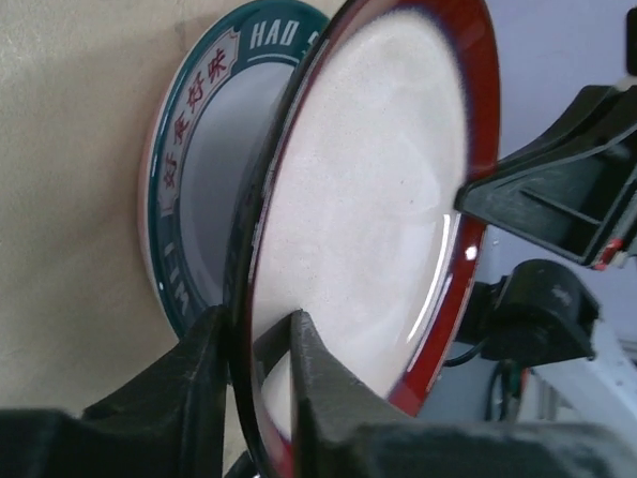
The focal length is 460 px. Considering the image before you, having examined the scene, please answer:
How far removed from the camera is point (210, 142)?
0.21 metres

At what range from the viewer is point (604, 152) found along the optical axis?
258 millimetres

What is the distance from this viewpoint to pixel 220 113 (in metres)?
0.21

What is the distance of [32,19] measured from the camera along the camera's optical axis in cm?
15.5

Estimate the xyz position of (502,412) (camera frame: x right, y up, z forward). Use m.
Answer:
(0.310, -0.293, 0.803)

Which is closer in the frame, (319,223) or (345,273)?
(319,223)

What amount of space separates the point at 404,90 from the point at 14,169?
148mm

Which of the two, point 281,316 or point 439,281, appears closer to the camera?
point 281,316

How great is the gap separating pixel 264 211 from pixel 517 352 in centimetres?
37.1

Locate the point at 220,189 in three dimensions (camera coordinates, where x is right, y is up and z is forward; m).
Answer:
(-0.048, 0.024, 0.222)

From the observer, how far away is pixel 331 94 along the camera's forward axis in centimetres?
14.7

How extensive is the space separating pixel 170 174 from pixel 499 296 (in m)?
0.33

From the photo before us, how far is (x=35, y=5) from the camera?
155 millimetres

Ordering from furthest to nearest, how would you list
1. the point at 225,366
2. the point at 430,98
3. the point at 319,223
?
the point at 430,98
the point at 319,223
the point at 225,366

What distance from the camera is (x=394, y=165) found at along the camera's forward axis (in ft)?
0.65

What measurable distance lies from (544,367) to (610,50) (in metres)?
0.38

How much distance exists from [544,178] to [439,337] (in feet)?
0.34

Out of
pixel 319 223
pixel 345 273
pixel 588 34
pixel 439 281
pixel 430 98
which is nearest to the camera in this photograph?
pixel 319 223

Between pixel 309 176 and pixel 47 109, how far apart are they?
10.2cm

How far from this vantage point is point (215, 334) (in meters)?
0.11

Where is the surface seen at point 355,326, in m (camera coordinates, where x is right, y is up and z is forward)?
(0.016, -0.037, 0.200)

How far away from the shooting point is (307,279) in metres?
0.16

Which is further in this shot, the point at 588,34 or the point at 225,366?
the point at 588,34
